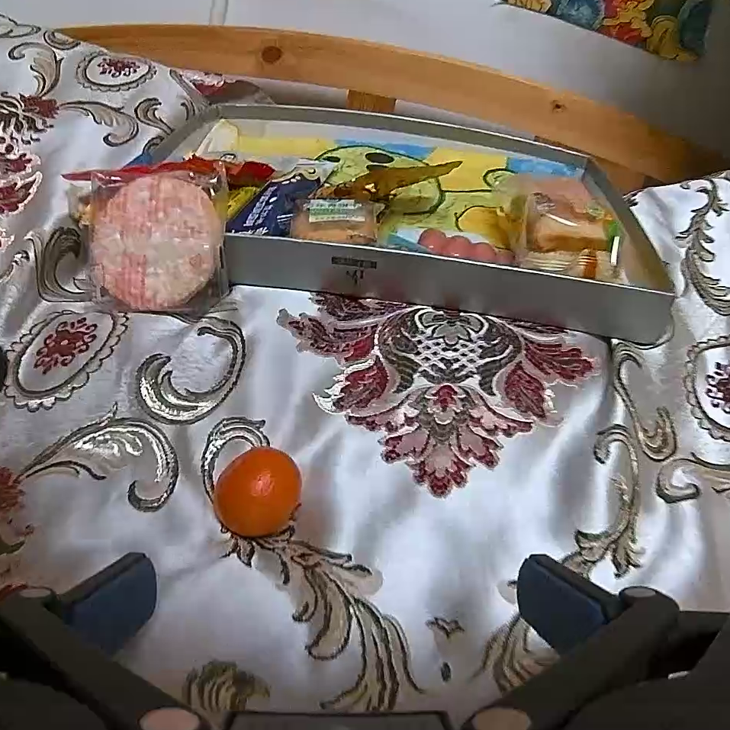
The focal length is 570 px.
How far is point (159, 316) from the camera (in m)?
0.28
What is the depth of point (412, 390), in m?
0.27
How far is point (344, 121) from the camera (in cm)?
46.6
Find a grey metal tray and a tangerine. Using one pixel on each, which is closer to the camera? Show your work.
Grey metal tray: at (634, 310), depth ≈ 28.0 cm
Tangerine: at (256, 493), depth ≈ 21.0 cm
Comparison: 21.0 < 28.0
Closer: tangerine
